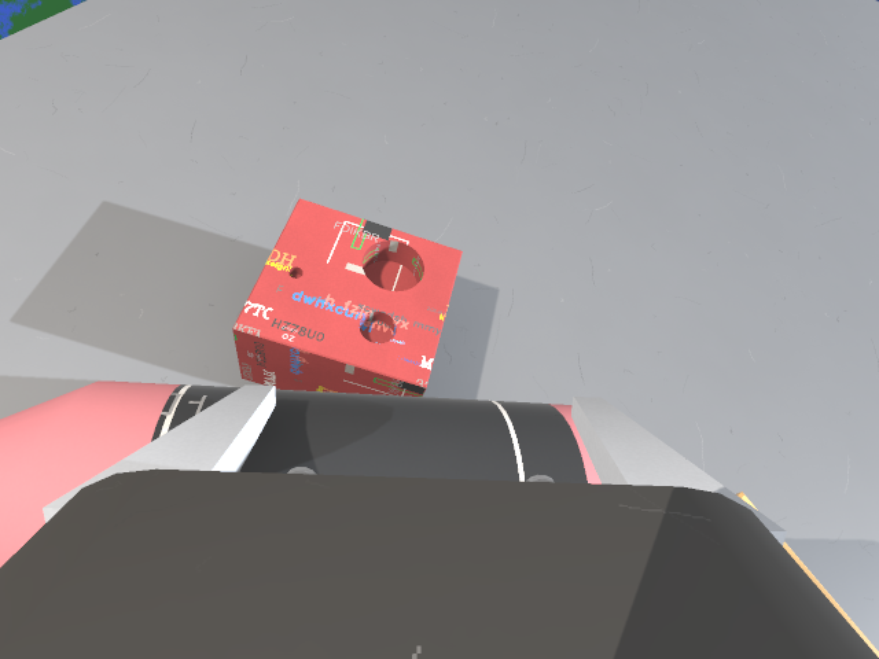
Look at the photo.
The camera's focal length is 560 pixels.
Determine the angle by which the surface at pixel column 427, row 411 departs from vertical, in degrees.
50°.

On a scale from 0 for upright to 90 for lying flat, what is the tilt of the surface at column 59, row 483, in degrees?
86°.

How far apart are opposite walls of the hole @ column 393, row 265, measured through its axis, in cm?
2.3 centimetres.

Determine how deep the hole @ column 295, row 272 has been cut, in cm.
0.4 centimetres.

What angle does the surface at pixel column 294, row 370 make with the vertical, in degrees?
0°.

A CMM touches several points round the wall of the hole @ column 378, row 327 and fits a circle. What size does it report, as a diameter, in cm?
1.3 centimetres.

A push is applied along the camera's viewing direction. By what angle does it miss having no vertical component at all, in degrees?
57°.

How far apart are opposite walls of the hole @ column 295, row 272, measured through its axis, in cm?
0.5 centimetres.

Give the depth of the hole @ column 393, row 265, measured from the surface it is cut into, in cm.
1.3 centimetres.

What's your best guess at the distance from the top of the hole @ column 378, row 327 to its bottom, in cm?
0.6 centimetres.

